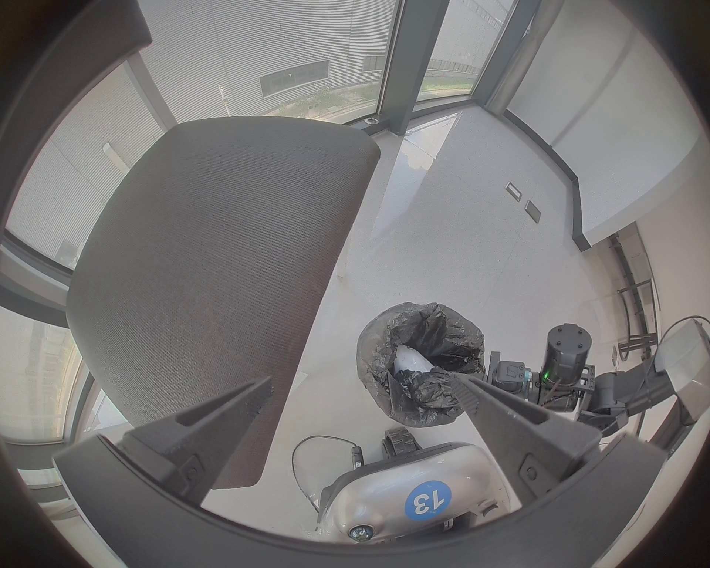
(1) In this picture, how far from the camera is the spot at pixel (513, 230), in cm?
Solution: 76.1 centimeters
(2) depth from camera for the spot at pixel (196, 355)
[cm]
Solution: 10.0 centimeters
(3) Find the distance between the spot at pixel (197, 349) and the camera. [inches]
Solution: 4.0 inches
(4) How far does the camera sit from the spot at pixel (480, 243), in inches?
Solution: 27.7 inches
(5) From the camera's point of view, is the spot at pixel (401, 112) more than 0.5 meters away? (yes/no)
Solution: yes
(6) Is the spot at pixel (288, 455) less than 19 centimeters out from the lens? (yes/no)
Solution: no
